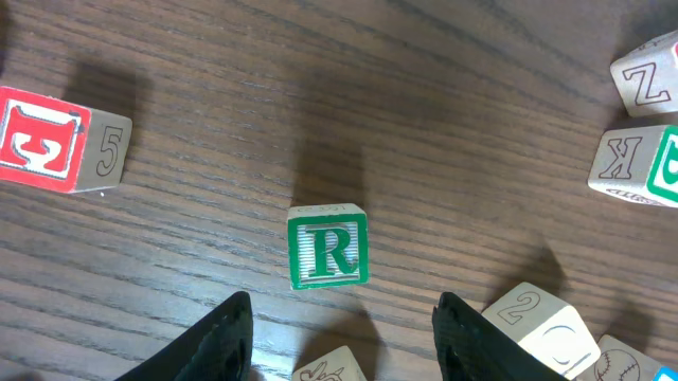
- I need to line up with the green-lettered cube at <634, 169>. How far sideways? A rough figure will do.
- right by 0.13 m
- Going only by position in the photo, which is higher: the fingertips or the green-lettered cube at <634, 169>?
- the green-lettered cube at <634, 169>
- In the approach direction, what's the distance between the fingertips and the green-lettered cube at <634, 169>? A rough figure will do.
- 0.07 m
